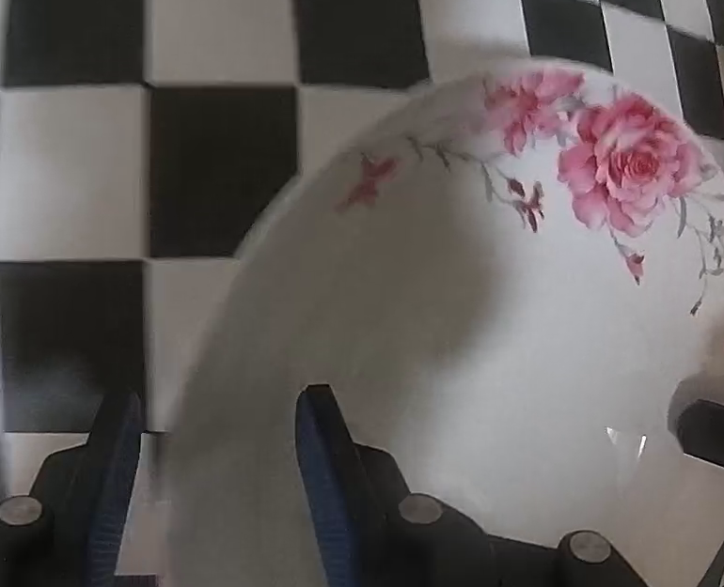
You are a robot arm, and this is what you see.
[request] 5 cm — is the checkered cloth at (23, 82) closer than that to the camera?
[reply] No.
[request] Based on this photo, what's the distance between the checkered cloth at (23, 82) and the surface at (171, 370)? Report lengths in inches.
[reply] ~3.6 in.
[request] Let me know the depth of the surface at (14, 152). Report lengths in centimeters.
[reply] ~13.0 cm.
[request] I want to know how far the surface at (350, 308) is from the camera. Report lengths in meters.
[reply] ~0.143 m.
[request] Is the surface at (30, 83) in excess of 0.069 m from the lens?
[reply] Yes.
